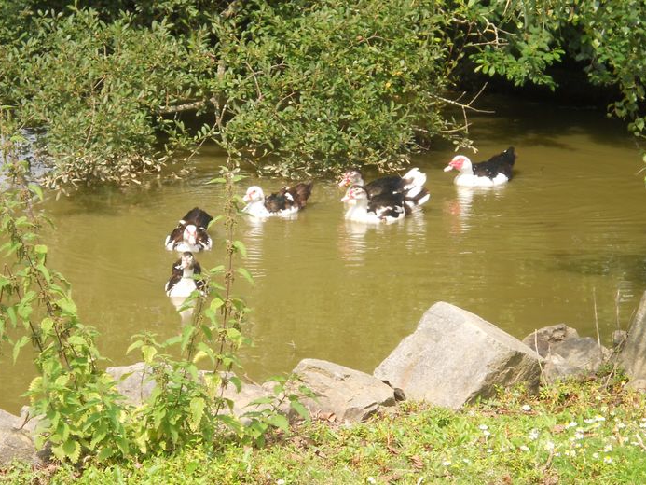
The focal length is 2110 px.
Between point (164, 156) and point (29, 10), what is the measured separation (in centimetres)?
288

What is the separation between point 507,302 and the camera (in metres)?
19.8

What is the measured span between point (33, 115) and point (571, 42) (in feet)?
32.1

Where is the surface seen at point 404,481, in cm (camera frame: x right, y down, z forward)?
(43, 127, 1119)

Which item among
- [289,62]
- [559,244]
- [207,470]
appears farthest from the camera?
[289,62]

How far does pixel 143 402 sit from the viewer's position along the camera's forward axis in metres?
12.1

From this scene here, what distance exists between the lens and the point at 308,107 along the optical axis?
2740 cm

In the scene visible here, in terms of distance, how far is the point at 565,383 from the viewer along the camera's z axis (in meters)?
14.1

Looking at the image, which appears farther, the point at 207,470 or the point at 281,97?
the point at 281,97

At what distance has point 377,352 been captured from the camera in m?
17.7

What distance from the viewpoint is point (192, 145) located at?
1291 inches

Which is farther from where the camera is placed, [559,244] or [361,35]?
[361,35]

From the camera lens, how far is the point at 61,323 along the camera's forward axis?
11388 mm

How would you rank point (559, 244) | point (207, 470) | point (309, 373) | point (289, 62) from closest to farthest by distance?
1. point (207, 470)
2. point (309, 373)
3. point (559, 244)
4. point (289, 62)

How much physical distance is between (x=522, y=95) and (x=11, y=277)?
31.2m

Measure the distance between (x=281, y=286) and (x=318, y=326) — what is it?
200 centimetres

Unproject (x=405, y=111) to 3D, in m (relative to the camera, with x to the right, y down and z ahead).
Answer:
(1.12, -1.77, 28.56)

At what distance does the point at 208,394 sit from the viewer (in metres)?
11.4

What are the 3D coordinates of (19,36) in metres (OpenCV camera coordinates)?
(-4.23, -2.86, 29.38)

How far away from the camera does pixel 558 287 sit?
67.2ft

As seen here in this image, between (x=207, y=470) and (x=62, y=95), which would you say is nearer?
(x=207, y=470)

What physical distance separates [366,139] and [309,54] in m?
1.38

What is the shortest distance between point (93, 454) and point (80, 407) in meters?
0.53
